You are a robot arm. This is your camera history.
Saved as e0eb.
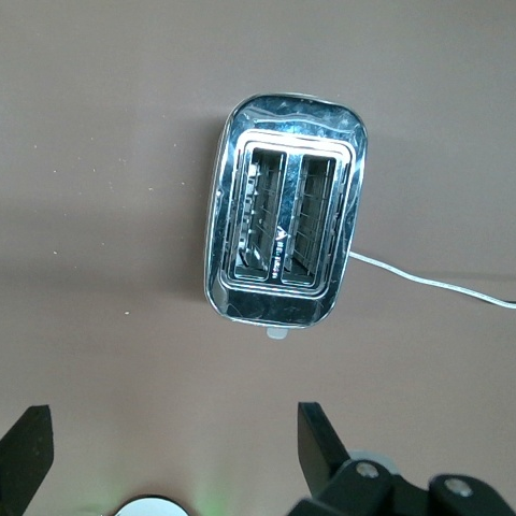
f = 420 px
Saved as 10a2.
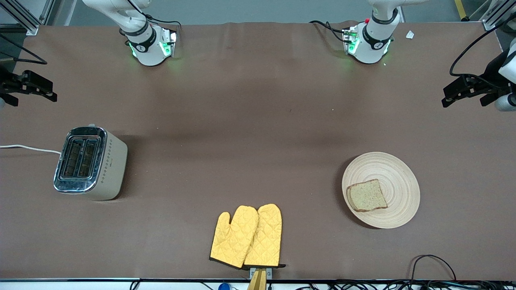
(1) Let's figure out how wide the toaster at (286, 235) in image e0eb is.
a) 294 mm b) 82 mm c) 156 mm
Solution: c
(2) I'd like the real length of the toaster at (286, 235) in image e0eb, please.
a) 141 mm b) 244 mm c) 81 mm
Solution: b
